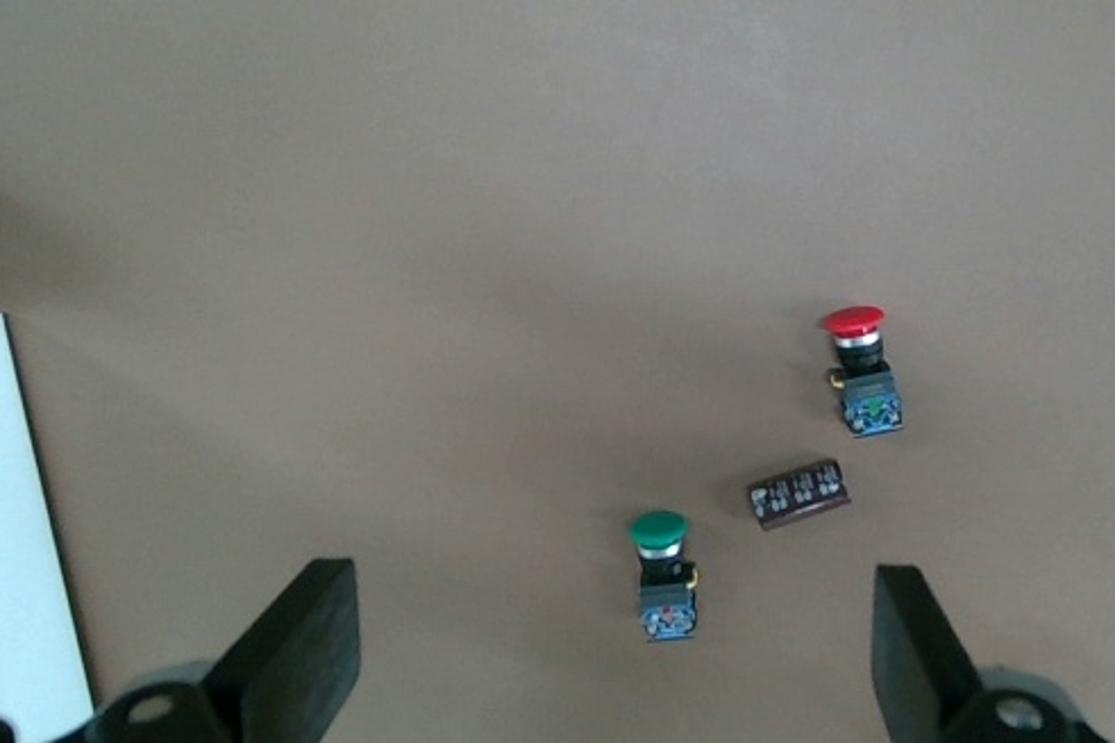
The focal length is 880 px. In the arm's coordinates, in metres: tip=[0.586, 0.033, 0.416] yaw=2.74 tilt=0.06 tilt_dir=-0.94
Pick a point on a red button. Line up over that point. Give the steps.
Red button: at (854, 321)
Spot straight below the gripper: (694, 304)
Gap right in the picture ≈ 0.102 m
Gap up in the picture ≈ -0.008 m
Picture right, in the arm's axes = (cos(yaw), sin(yaw)) = (cos(2.74), sin(2.74)) = (-0.920, 0.391)
Picture up, in the arm's axes = (-sin(yaw), cos(yaw)) = (-0.391, -0.920)
Move = gap right × picture right + gap up × picture up = 0.102 × (-0.920, 0.391) + (-0.008) × (-0.391, -0.920) = (-0.091, 0.047) m
Goal = tip + move = (0.586, 0.033) + (-0.091, 0.047) = (0.495, 0.080) m
Length of the move = √((-0.091)² + 0.047²) = 0.102 m
Lined up already (within 0.02 m)? 0.102 ≥ 0.02, so no
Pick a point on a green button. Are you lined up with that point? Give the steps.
Green button: at (659, 530)
Spot straight below the gripper: (694, 304)
Gap right in the picture ≈ -0.023 m
Gap up in the picture ≈ -0.147 m
Picture right, in the arm's axes = (cos(yaw), sin(yaw)) = (cos(2.74), sin(2.74)) = (-0.920, 0.391)
Picture up, in the arm's axes = (-sin(yaw), cos(yaw)) = (-0.391, -0.920)
Move = gap right × picture right + gap up × picture up = -0.023 × (-0.920, 0.391) + (-0.147) × (-0.391, -0.920) = (0.079, 0.126) m
Goal = tip + move = (0.586, 0.033) + (0.079, 0.126) = (0.665, 0.159) m
Length of the move = √(0.079² + 0.126²) = 0.149 m
Lined up (within 0.02 m)? 0.149 ≥ 0.02, so no
